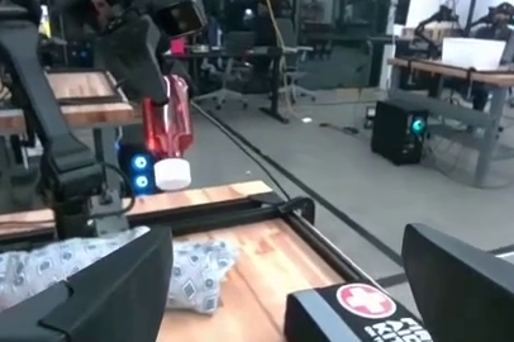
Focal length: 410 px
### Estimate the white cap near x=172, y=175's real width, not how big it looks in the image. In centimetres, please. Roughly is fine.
3

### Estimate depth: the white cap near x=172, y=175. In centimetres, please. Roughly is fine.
35

